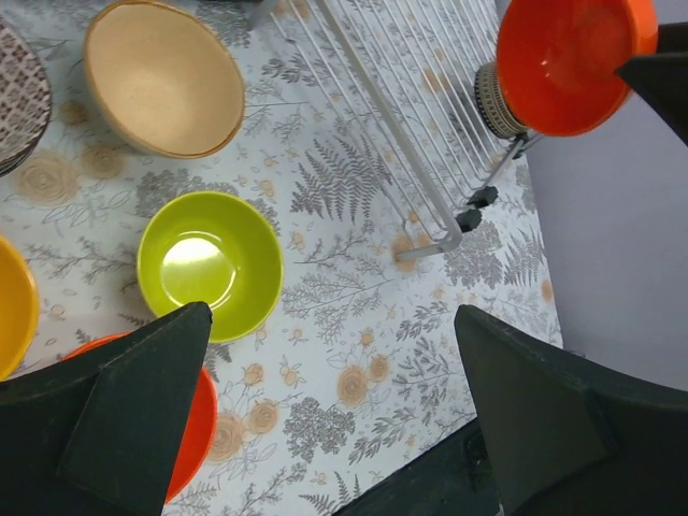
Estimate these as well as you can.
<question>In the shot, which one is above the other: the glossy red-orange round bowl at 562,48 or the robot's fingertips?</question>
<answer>the glossy red-orange round bowl at 562,48</answer>
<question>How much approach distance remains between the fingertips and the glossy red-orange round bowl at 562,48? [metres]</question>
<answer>0.25m</answer>
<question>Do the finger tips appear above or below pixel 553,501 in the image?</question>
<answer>above</answer>
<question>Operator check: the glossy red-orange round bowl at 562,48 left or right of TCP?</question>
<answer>right</answer>
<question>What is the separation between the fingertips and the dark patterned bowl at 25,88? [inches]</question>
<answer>9in</answer>
